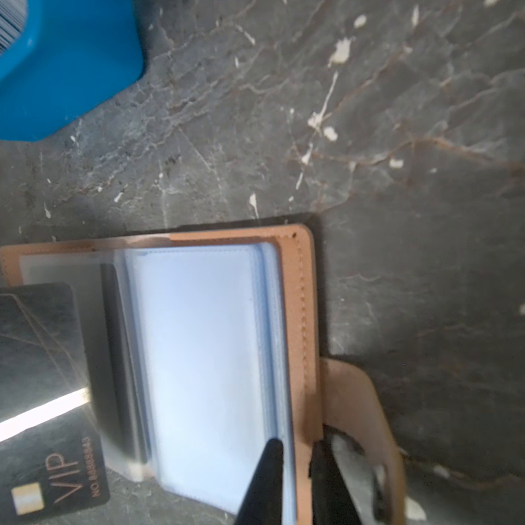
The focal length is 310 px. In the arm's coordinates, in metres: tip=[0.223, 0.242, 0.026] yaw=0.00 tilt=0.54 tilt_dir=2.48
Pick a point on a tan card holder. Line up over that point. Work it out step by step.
Tan card holder: at (333, 396)
Spot straight below the gripper: (307, 435)
Error right in the image: about 0.008 m
Error up in the image: about 0.013 m
Image right, in the arm's axes = (cos(yaw), sin(yaw)) = (cos(0.00), sin(0.00)) = (1.000, 0.000)
Image up, in the arm's axes = (-sin(yaw), cos(yaw)) = (0.000, 1.000)
Move = error right * image right + error up * image up = 0.008 * (1.000, 0.000) + 0.013 * (0.000, 1.000) = (0.008, 0.013) m
New position = tip + move = (0.223, 0.242) + (0.008, 0.013) = (0.231, 0.255) m
Distance to move = sqrt(0.008^2 + 0.013^2) = 0.015 m
Lined up already (within 0.02 m)? 0.015 < 0.02, so yes
